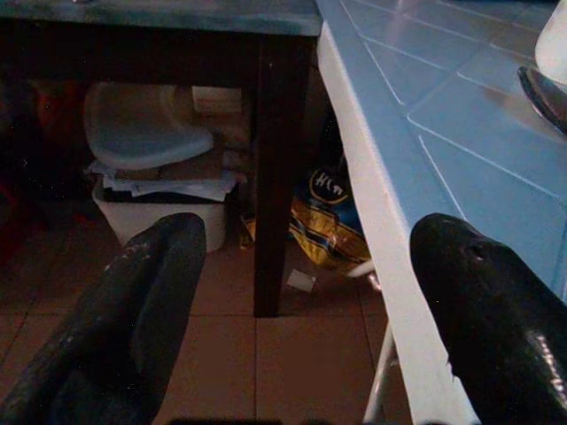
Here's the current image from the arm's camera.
Determine the distance from the surface at [143, 409] to the surface at [299, 72]. Answer in cm.
Answer: 40.2
Estimate the distance between the camera and the surface at [174, 243]. Answer in cm.
Answer: 7.9
Depth to the surface at [352, 125], please. Answer in cm.
Answer: 26.6
In terms of depth, which comes first from the camera: the surface at [122, 45] or the surface at [177, 188]?
Answer: surface at [122, 45]
Give me the range from the camera to the surface at [312, 20]. Answer in cm.
Answer: 37.3
